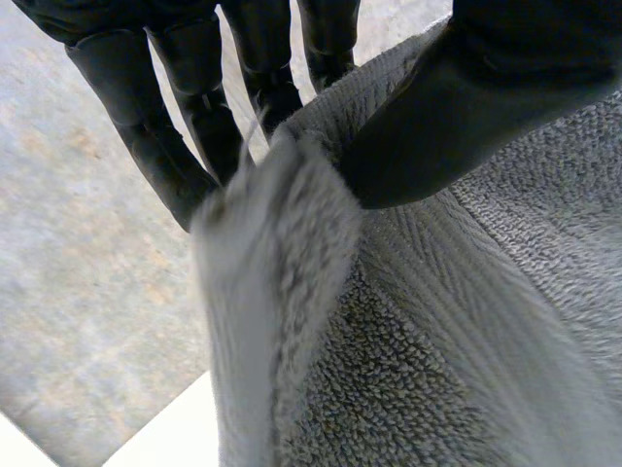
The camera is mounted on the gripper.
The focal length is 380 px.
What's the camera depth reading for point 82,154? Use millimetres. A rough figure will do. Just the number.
580
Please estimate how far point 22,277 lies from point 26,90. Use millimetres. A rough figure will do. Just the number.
276
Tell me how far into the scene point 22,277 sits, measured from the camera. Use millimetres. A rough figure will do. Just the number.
551
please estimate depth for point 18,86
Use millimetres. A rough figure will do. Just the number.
556
